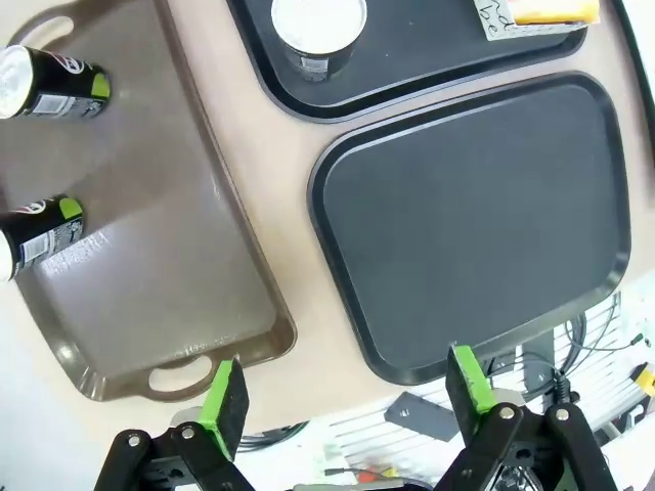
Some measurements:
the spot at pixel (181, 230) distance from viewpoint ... 31.8 cm
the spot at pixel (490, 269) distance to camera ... 35.6 cm
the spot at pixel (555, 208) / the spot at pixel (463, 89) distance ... 15.8 cm
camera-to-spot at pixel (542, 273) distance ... 36.4 cm
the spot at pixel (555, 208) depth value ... 33.8 cm
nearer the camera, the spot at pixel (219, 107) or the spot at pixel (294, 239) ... the spot at pixel (219, 107)
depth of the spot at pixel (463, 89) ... 29.4 cm
